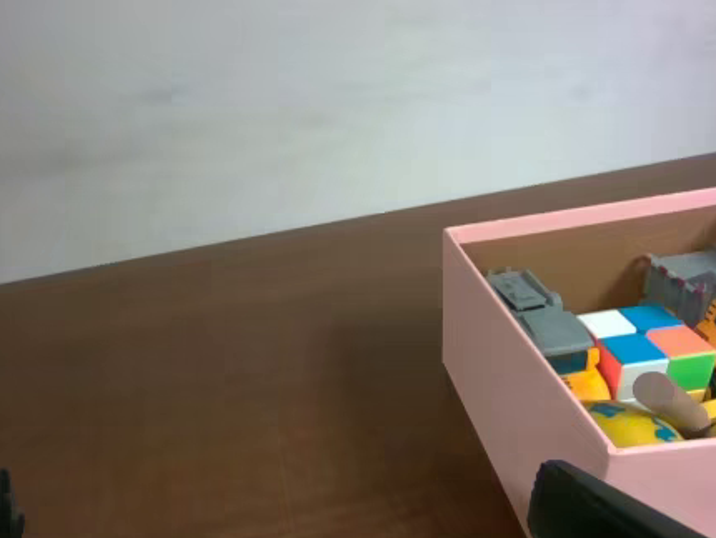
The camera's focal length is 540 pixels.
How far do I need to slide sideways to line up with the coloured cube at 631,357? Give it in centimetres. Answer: Right by 18.7 centimetres
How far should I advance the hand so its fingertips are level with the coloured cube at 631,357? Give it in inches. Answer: 6.8 inches
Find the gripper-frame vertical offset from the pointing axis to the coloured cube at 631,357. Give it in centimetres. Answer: Down by 8.0 centimetres
